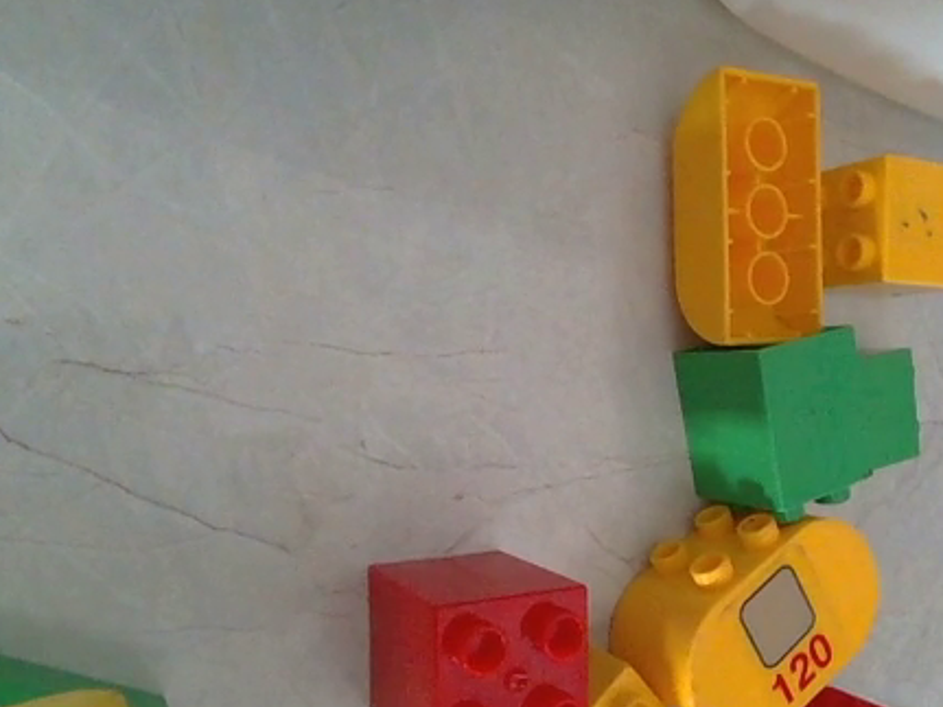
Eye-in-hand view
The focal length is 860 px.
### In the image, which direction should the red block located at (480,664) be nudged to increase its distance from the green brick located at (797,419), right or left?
left

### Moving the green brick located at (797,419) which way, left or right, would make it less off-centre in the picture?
left

